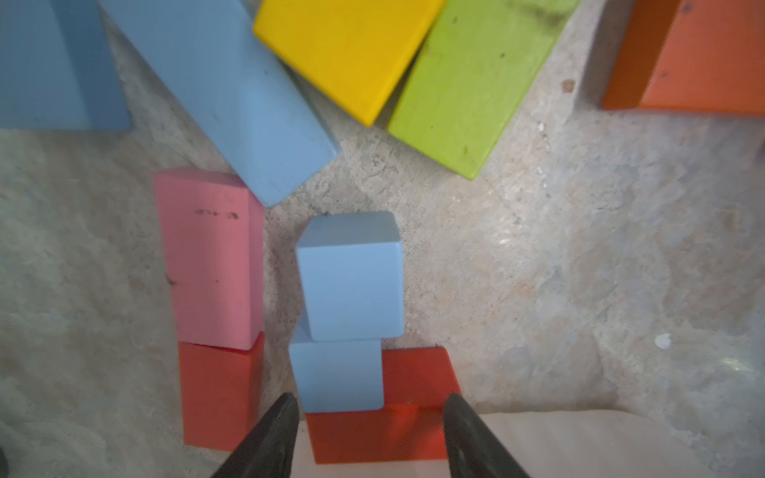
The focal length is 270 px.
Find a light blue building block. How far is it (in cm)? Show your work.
Location: (336, 369)
Opposite edges: (291, 363), (381, 357)
Apparent size = sqrt((381 - 291)^2 + (363 - 357)^2) = 90 px
True size ≈ 2.8 cm
Depth = focal length * true size / apparent size = 270 * 2.8 / 90 = 8.4 cm
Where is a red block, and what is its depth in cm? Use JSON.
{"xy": [394, 433], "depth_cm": 10.0}
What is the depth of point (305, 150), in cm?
7.5
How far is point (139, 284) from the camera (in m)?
0.105
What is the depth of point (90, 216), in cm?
9.4
